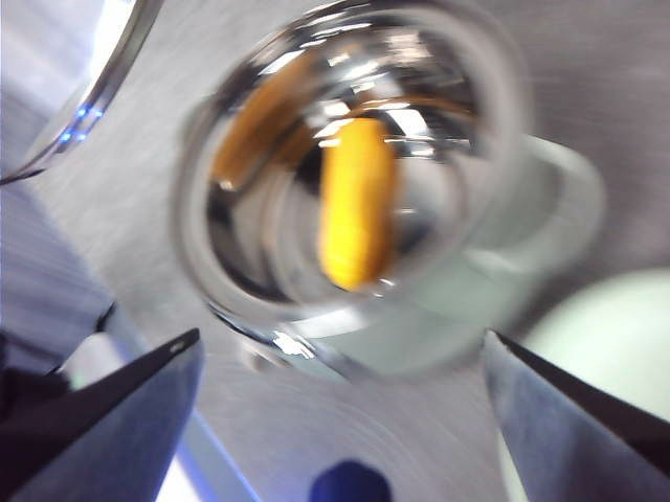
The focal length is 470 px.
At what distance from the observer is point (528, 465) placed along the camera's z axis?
99 mm

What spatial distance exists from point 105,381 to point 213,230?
233 mm

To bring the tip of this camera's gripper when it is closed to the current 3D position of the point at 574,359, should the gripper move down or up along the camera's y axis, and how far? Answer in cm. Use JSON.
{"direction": "down", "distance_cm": 4.3}

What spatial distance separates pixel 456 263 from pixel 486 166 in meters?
0.05

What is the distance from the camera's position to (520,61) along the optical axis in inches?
16.33

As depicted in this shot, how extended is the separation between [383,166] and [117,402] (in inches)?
10.38

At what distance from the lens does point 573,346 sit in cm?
29.8

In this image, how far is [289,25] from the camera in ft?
1.08

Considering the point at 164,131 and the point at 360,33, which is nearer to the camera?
the point at 360,33

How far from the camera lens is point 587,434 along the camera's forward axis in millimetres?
83

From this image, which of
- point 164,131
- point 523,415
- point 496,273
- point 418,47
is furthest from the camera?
point 164,131

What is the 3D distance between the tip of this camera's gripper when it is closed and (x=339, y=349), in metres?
0.14

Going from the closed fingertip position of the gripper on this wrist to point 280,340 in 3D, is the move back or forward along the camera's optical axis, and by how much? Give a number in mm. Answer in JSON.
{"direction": "forward", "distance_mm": 122}

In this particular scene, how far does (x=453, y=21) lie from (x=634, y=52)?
18.1 centimetres

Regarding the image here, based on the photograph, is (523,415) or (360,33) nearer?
(523,415)

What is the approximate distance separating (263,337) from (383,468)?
0.487 feet

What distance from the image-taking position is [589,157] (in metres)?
0.35

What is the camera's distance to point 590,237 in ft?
1.07

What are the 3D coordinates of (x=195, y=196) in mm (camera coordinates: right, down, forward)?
(-103, -37, 328)

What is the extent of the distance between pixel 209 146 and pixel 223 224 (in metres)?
0.06

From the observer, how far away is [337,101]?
0.36 m

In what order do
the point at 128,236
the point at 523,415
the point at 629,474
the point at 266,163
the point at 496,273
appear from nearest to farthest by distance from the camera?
the point at 629,474, the point at 523,415, the point at 496,273, the point at 266,163, the point at 128,236

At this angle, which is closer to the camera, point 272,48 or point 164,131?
point 272,48

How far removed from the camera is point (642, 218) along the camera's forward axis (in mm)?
316

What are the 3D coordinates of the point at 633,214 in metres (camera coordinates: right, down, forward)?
(0.196, -0.023, 0.320)

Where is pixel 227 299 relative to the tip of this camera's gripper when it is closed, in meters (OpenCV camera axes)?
(-0.067, 0.003, 0.139)

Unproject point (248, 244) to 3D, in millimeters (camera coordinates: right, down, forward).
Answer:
(-71, -4, 352)
